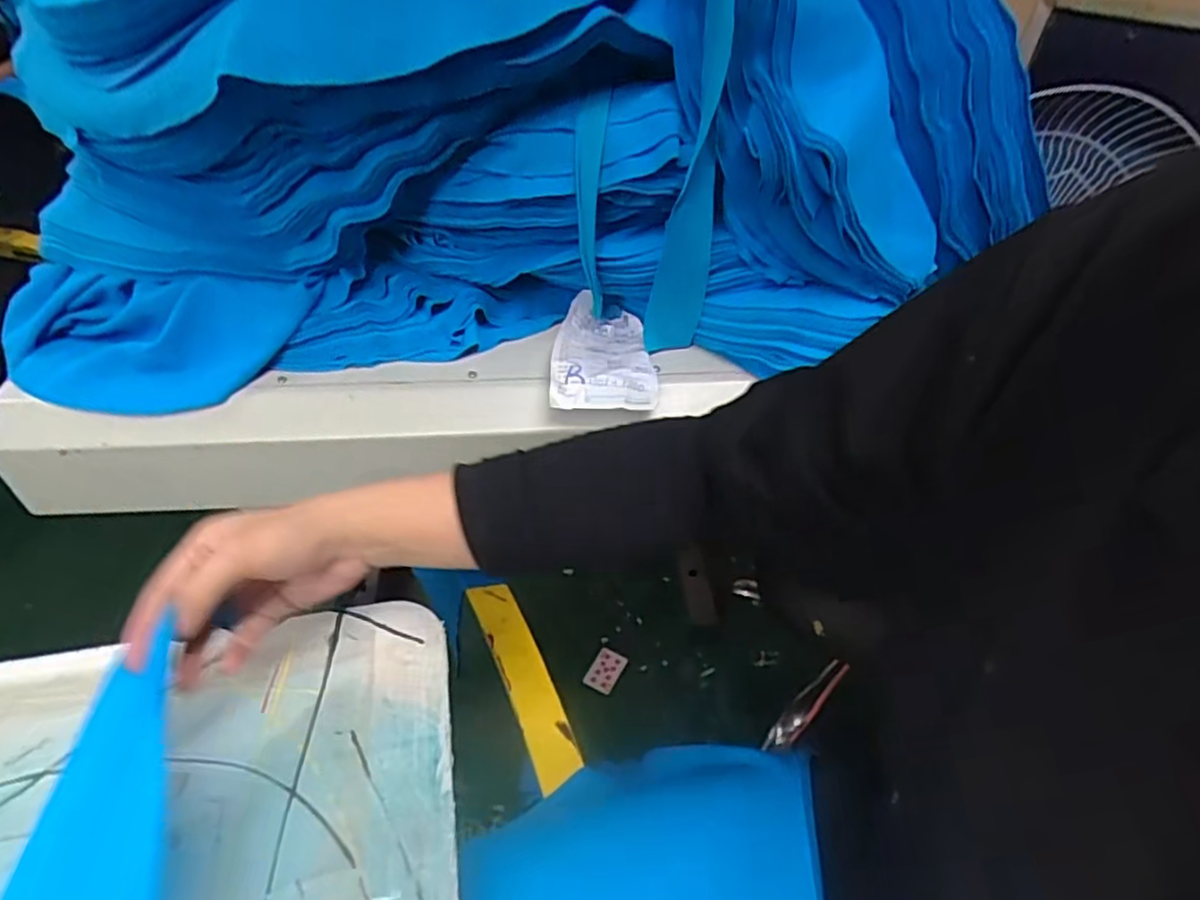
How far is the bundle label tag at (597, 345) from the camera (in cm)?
51.1
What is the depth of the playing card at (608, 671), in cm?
139.3
